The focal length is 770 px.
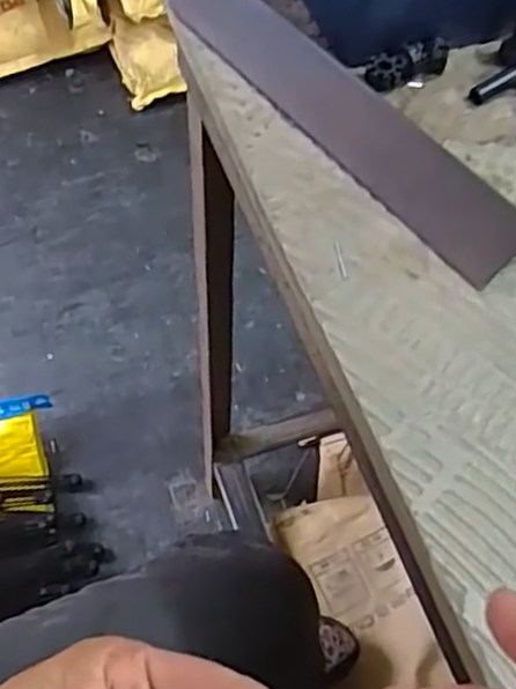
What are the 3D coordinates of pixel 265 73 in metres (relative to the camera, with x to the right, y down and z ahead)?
(0.004, -0.141, 0.391)

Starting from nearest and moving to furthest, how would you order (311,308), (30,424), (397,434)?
(397,434) → (311,308) → (30,424)

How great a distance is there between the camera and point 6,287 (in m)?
1.30

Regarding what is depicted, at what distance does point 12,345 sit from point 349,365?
1024 millimetres

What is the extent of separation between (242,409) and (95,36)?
2.880 ft

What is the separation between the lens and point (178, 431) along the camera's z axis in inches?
45.69

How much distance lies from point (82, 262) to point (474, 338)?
3.626 feet

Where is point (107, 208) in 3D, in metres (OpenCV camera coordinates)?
(-0.282, -0.254, 1.418)

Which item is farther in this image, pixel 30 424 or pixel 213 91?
pixel 30 424

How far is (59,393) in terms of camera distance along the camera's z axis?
1.20m

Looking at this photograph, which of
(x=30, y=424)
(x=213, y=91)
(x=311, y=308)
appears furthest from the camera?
(x=30, y=424)

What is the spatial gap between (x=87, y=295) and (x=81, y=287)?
2.2 cm

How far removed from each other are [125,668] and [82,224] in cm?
124.0

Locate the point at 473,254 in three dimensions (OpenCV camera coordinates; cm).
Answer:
(9.5, -4.0, 33.7)

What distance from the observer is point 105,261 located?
1.35 meters

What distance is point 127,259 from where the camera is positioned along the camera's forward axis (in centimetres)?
135.2

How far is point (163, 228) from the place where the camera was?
4.487 ft

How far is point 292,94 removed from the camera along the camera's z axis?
381 millimetres

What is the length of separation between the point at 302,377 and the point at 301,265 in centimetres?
92.1

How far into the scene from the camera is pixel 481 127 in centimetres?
39.0

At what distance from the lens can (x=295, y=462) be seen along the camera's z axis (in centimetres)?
115.3
